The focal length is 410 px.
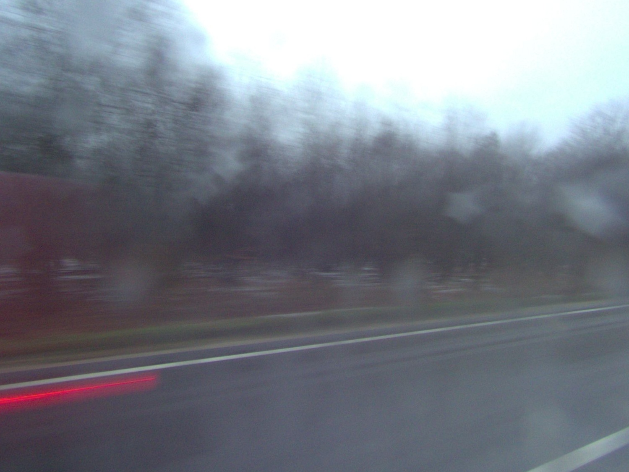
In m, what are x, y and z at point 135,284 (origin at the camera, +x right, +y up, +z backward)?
(-0.89, -0.23, -2.02)

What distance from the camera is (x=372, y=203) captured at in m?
17.5

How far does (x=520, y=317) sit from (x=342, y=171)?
975 centimetres

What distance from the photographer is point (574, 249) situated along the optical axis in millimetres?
28970

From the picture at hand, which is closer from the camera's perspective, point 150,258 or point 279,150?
point 150,258

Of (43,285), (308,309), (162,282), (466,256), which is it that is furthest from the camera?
(466,256)

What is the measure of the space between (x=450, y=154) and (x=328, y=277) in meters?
9.82

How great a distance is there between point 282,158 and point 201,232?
40.7ft

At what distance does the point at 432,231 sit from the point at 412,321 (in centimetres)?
1247

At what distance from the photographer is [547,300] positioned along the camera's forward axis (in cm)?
1135

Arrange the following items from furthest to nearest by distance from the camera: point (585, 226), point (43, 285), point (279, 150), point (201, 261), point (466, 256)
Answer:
point (585, 226)
point (466, 256)
point (279, 150)
point (201, 261)
point (43, 285)

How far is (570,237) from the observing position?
30.9 metres

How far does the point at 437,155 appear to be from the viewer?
60.9 feet

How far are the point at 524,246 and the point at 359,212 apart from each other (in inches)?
291

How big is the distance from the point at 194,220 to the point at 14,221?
2.72ft

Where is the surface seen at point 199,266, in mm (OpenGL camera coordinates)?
(-623, -160, -2225)

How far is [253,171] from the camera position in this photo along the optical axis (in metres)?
14.6

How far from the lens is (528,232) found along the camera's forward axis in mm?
19178

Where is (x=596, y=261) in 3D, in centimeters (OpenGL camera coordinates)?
(2017, -178, -3039)

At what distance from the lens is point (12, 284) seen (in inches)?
68.3

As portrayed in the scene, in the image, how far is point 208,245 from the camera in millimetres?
2247

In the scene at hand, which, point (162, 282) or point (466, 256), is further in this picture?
point (466, 256)

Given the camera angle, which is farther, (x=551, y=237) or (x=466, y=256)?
(x=551, y=237)
